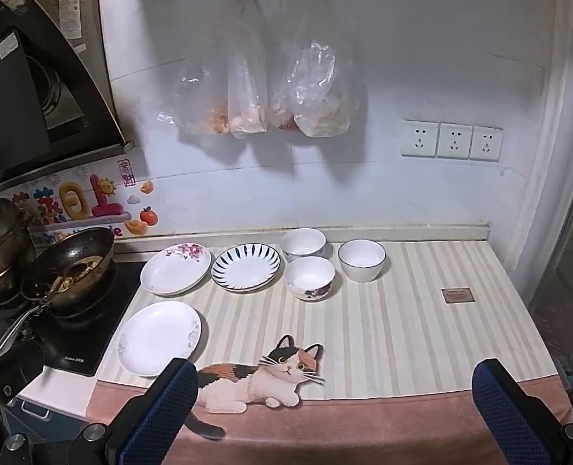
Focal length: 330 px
Tell me which of the pink-flower plate at (175, 270) and the flower-patterned bowl at (311, 277) sits nearer to the lens.
flower-patterned bowl
Give me the depth of pixel (398, 52). Report lengths in centimeters. Leave out the unit.
62.8
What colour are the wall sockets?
White.
What's the distance from my viewpoint to pixel (349, 202) (centimeters)? Leave out the unit.
86.3
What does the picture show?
A kitchen counter with white plates and bowls on a striped mat with a cat picture, beside a stove with a wok, with plastic bags hanging on the wall behind.
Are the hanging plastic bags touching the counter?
No, they hang above it.
